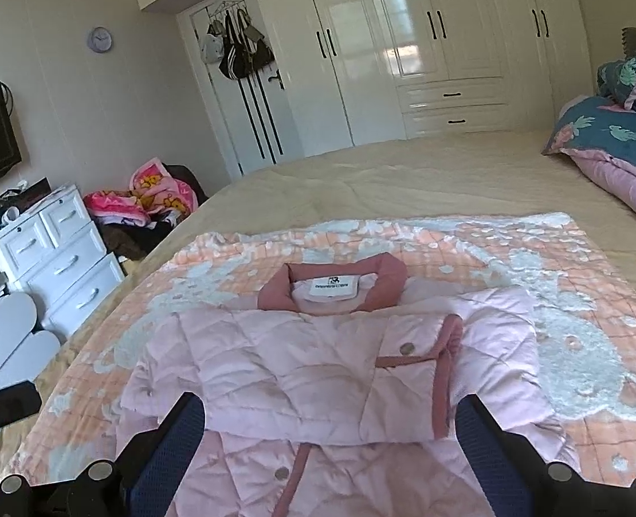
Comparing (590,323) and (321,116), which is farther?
(321,116)

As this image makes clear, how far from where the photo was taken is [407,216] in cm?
80.1

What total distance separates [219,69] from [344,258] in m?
3.119

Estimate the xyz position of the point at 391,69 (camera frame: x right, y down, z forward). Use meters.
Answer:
(0.509, -1.399, 2.269)

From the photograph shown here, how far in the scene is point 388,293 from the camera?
19.09 inches

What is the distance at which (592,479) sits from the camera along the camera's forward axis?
0.196 meters

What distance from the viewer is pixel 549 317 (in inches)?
15.74

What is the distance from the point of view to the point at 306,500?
258mm

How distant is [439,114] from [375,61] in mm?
613

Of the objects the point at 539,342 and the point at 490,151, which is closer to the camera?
the point at 539,342

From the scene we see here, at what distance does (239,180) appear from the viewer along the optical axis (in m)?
1.668

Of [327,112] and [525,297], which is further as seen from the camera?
[327,112]

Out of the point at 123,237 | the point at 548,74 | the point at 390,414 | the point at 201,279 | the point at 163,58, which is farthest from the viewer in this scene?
the point at 163,58

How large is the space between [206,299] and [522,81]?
2.598 meters

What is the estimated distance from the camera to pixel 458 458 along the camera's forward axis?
0.256m

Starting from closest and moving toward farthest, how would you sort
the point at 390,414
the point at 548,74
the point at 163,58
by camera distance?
the point at 390,414
the point at 548,74
the point at 163,58

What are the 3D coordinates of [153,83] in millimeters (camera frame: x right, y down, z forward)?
(-1374, -1509, 2473)

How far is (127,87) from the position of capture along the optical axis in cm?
218.9

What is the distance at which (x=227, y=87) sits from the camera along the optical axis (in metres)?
3.063

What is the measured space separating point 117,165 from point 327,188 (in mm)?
1760

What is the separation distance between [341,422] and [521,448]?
0.249 m

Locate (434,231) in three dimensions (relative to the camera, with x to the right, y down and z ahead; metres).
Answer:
(0.222, -0.055, 0.648)

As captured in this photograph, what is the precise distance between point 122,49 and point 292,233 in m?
2.553
